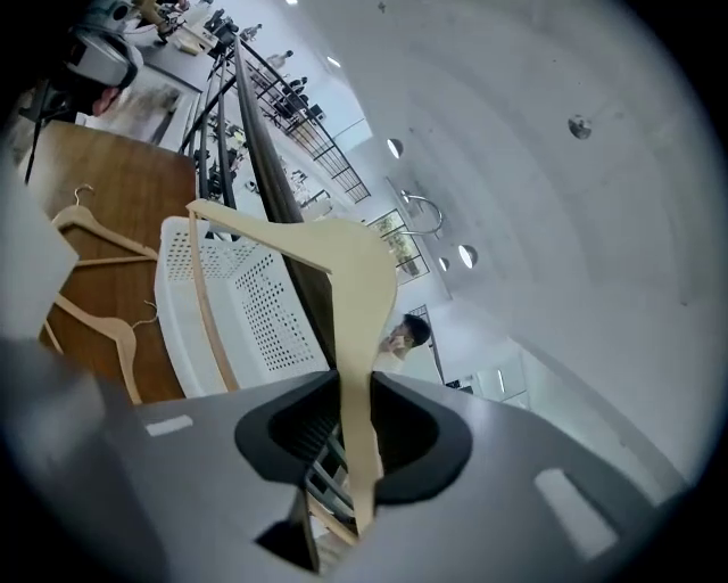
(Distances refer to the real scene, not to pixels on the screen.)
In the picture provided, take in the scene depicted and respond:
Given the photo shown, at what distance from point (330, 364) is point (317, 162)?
621.4 cm

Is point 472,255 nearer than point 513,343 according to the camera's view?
No

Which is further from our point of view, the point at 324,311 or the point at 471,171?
the point at 471,171

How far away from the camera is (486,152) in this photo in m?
2.289

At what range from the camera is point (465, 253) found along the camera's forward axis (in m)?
3.018

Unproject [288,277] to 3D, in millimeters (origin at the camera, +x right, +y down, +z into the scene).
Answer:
(-171, -22, 389)

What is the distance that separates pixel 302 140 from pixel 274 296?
18.238ft

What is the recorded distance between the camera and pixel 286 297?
15.64 inches

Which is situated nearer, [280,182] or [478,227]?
[280,182]

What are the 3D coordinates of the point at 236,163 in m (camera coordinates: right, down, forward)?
(-4.016, -3.987, 4.101)

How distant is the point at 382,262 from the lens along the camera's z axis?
118 millimetres

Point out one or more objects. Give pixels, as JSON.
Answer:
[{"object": "wooden hanger", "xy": [353, 273]}]

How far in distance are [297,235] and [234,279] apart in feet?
1.484

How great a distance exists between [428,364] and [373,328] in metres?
2.038

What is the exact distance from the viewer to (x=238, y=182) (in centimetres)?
380.7

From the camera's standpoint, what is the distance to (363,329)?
0.111m

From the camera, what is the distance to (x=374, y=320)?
0.112 meters

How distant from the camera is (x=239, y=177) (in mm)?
3753
